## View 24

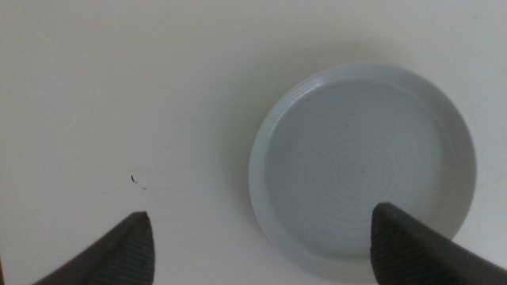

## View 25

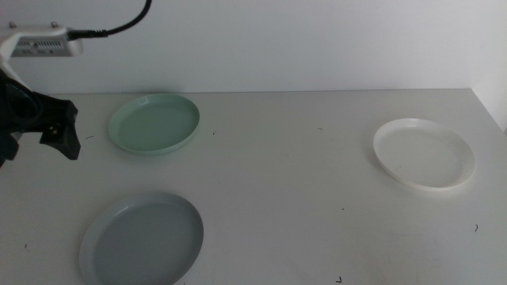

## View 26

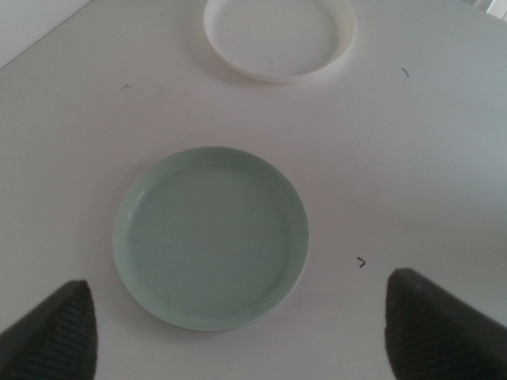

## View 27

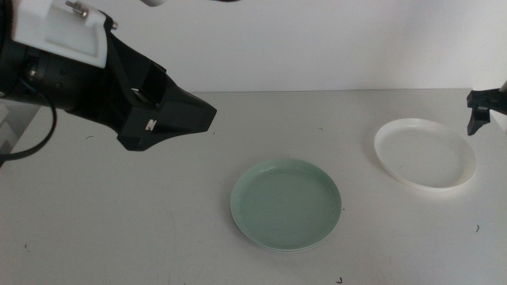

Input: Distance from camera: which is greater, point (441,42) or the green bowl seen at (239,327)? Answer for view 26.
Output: That would be point (441,42).
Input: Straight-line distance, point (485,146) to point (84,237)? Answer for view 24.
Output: Approximately 0.344 m.
